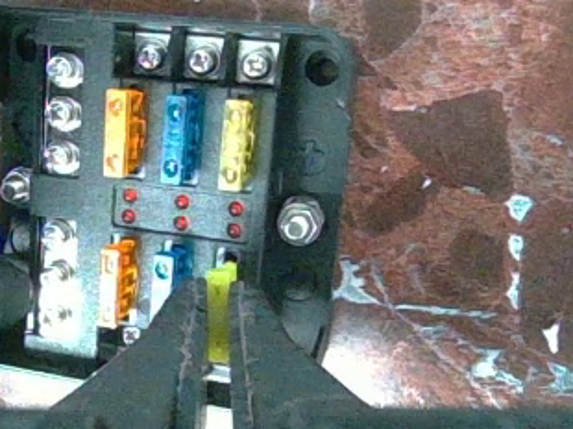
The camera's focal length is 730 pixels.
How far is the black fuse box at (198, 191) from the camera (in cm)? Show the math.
Actual size ≈ 8.2 cm
Edge pixels: (2, 180), (341, 200)
Size in pixels = √((341 − 2)² + (200 − 180)²) = 340 px
Distance = focal length × actual size / size in pixels = 730 × 8.2 / 340 = 17.6 cm
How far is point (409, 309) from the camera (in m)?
0.18
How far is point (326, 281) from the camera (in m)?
0.17
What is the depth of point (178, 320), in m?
0.12
